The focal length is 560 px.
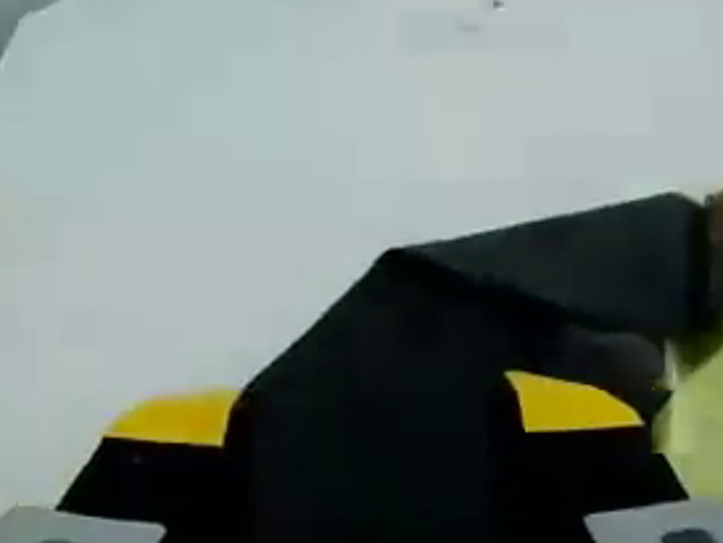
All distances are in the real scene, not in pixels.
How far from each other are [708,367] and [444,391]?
95mm

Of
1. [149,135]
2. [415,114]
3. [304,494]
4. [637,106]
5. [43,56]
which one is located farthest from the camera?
[43,56]

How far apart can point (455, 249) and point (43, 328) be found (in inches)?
8.27

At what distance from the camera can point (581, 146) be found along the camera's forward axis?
26.0 centimetres

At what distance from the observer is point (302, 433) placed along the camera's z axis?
7.63 inches

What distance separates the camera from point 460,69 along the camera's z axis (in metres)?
0.330

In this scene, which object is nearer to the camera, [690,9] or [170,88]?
[690,9]

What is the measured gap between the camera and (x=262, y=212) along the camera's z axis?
28.4 cm

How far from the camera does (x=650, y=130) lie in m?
0.254

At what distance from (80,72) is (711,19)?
554 millimetres

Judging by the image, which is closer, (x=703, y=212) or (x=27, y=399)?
(x=703, y=212)

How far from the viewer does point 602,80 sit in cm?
28.9

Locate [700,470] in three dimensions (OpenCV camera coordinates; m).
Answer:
(0.107, 0.072, 0.151)

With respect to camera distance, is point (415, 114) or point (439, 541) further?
point (415, 114)

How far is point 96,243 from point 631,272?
0.891ft

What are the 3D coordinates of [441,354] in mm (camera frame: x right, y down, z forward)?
(28, 30, 197)

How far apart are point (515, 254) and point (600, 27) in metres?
0.218

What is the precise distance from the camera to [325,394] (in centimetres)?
20.2

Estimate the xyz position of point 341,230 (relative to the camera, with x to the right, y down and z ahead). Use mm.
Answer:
(-9, -19, 264)

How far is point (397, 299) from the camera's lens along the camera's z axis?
21.9 cm

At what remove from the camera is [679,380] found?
17.2 centimetres

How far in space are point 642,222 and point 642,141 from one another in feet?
0.258

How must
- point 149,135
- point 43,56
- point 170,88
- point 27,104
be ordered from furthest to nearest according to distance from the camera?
1. point 43,56
2. point 27,104
3. point 170,88
4. point 149,135
